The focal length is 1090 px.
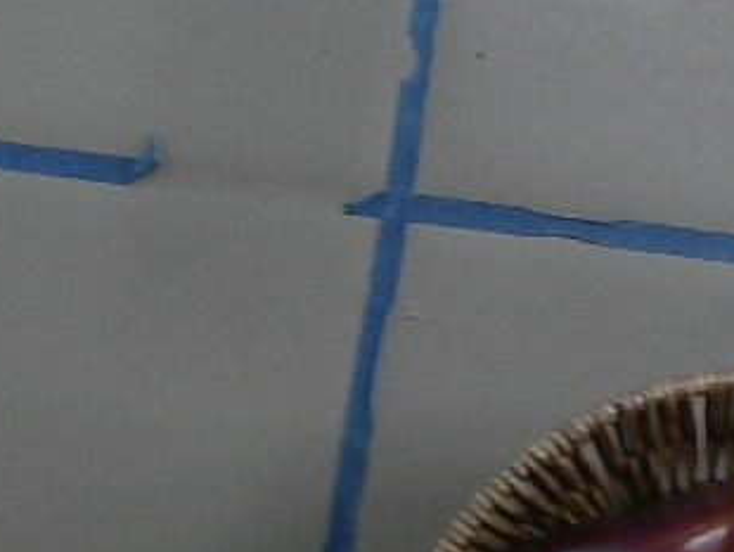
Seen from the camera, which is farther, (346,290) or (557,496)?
(346,290)

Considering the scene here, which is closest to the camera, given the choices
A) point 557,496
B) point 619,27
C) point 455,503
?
point 557,496

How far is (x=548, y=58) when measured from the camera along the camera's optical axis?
381mm

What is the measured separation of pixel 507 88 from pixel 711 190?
7.8 cm

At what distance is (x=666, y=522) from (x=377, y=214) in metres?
0.14

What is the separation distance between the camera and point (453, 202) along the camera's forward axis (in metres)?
0.38

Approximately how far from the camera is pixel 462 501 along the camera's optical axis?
357 mm

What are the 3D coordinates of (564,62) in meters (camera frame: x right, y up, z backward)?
(0.069, 0.074, -0.380)

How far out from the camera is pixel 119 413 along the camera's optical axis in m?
0.37

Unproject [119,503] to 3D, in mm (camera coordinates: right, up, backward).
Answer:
(-82, -76, -368)

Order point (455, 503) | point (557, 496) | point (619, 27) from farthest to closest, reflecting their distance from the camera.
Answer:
point (619, 27), point (455, 503), point (557, 496)

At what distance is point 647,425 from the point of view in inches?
12.55

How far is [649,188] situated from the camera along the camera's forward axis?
370mm

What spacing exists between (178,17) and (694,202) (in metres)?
0.19

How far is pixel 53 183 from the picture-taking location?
388mm

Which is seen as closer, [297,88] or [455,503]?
[455,503]

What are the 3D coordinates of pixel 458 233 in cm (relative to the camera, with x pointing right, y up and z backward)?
(3.1, 1.5, -37.3)

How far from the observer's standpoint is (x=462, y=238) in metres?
0.37

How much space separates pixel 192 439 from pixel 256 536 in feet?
0.13

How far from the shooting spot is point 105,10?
0.40 m

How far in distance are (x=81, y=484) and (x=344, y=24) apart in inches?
7.16

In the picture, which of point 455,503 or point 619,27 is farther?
point 619,27
